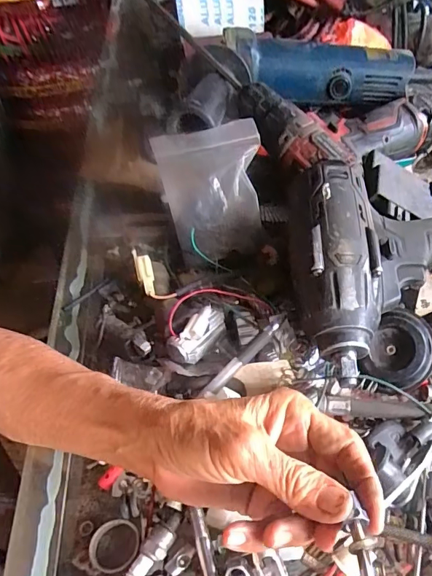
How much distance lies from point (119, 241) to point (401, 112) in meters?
0.319

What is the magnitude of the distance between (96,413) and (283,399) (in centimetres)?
11.6

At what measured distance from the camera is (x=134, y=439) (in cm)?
24.4

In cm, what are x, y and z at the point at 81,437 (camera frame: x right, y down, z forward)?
(-8.1, 9.4, 27.1)

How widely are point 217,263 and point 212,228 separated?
0.030 metres

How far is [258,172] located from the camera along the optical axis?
0.479 m

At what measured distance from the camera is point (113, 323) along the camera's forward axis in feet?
1.201

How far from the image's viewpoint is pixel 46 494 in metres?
0.297

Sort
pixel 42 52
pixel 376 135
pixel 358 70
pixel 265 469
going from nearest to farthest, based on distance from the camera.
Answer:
pixel 265 469 < pixel 376 135 < pixel 358 70 < pixel 42 52

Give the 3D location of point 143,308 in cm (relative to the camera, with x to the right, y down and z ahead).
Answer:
(-6.1, 2.2, 39.6)

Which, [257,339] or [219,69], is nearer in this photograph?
[257,339]

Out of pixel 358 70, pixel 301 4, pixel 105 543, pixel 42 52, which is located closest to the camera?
pixel 105 543

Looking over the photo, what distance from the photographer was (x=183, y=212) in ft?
1.332

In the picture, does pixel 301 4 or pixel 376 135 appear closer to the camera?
pixel 376 135

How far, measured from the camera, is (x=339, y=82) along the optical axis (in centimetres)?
49.4

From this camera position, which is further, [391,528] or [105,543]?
[105,543]

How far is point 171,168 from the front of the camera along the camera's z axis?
42.9cm

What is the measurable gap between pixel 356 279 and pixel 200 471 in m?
0.168

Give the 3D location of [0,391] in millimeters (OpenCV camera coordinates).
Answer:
(-139, 72, 304)

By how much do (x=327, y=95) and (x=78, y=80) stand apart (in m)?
1.089

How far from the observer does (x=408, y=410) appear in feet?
0.947

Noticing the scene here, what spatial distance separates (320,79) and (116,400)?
1.359ft

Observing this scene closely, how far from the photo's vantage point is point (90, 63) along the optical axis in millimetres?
1388
